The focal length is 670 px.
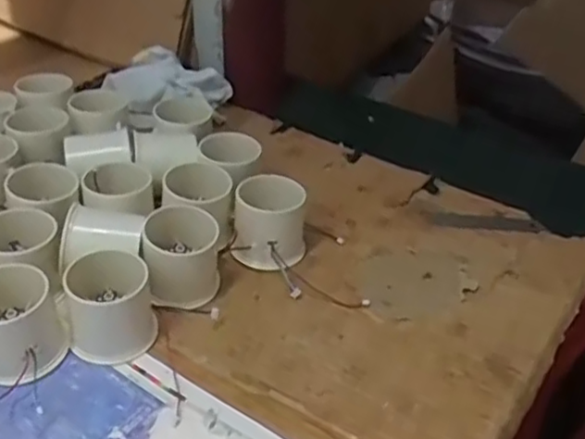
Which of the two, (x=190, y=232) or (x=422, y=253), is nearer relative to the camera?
(x=190, y=232)

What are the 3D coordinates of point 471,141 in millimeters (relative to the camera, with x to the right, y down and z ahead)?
(179, -78, 680)

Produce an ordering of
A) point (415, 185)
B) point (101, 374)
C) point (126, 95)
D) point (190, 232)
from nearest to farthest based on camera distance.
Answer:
point (101, 374)
point (190, 232)
point (415, 185)
point (126, 95)

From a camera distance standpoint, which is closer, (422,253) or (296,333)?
(296,333)

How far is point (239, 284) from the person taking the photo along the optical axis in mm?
480

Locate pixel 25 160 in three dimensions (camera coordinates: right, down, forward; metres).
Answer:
(-0.208, -0.046, 0.517)

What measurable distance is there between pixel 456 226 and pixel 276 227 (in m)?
0.162

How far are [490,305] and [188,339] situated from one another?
210mm

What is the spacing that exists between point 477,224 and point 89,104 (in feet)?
1.108

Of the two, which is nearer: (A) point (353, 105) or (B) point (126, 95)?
(B) point (126, 95)

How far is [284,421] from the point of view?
1.262 feet

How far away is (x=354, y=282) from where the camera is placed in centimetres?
48.3

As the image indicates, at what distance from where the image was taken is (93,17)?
713mm

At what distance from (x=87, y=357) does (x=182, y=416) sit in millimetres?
77

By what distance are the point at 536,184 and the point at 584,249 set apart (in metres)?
0.134

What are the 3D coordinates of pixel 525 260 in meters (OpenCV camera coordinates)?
(0.177, 0.031, 0.517)

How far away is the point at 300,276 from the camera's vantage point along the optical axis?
1.586ft

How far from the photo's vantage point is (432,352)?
43.5 centimetres

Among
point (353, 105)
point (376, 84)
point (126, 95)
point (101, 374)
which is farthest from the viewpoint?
point (376, 84)

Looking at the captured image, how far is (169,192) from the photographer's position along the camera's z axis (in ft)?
1.565

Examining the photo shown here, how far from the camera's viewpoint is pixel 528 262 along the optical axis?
515 millimetres

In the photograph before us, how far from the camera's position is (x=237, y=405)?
0.393 meters

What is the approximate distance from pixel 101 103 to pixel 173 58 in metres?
0.144
